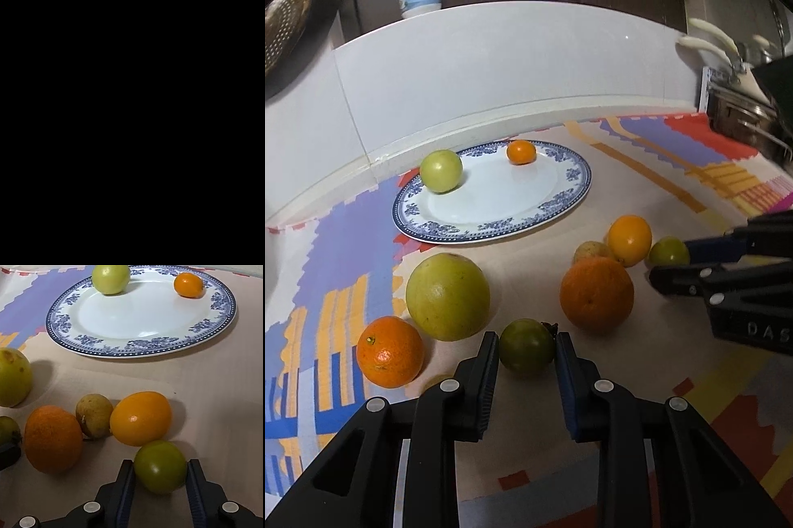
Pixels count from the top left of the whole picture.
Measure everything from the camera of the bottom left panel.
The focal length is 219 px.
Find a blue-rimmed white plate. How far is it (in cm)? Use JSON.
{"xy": [142, 344], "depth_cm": 17.9}
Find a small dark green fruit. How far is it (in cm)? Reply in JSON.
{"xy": [1, 431], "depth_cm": 11.8}
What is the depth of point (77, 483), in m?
0.12
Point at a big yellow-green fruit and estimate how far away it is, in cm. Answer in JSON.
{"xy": [6, 377], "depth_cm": 13.4}
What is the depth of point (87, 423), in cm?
12.7
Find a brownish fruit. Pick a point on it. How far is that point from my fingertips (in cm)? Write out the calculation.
Where the fingertips would meet: pixel (162, 467), depth ≈ 12.9 cm
Brownish fruit: pixel (93, 420), depth ≈ 12.7 cm
Ahead = object depth − fingertip depth = 12.7 − 12.9 = -0.2 cm
Right of the fingertips ≈ -4.1 cm
Down from the fingertips ≈ -2.8 cm
Total distance = √(ahead² + right² + down²) = √((-0.2)² + (-4.1)² + (-2.8)²) = 5.0 cm
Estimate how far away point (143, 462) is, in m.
0.11
